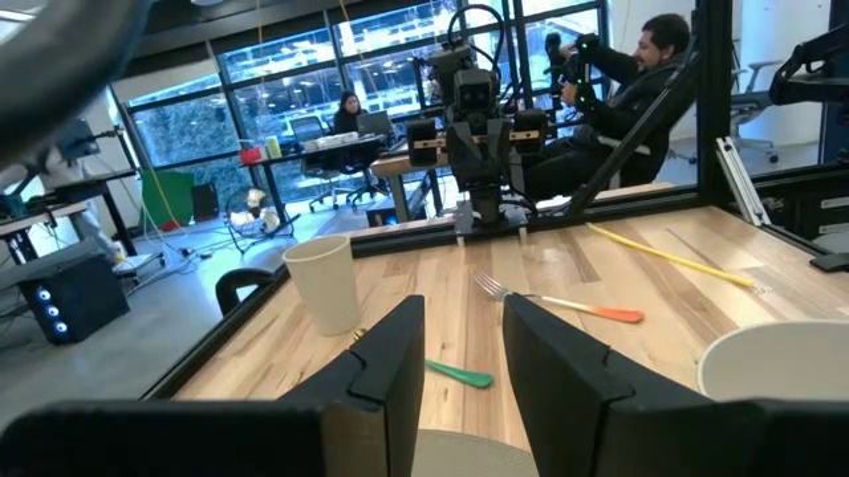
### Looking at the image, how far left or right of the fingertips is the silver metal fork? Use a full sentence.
The lateral shift required before the jaws line up with the silver metal fork is 19.8 cm right.

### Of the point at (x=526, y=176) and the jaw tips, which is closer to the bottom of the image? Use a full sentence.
The jaw tips are nearer the bottom of the image than the point at (x=526, y=176).

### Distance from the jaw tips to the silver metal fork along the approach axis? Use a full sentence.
Looking down the gripper's axis, the fingertips are behind the silver metal fork by 30.1 cm.

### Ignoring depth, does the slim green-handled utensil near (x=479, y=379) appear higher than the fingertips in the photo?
No.

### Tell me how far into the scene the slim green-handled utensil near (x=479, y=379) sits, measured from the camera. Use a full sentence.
The slim green-handled utensil near (x=479, y=379) sits 39.8 cm from the camera.

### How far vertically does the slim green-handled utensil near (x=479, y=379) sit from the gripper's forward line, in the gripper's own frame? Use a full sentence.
Measured in the wrist cam image, the slim green-handled utensil near (x=479, y=379)'s vertical distance from the end effector's aim line is 20.0 cm down.

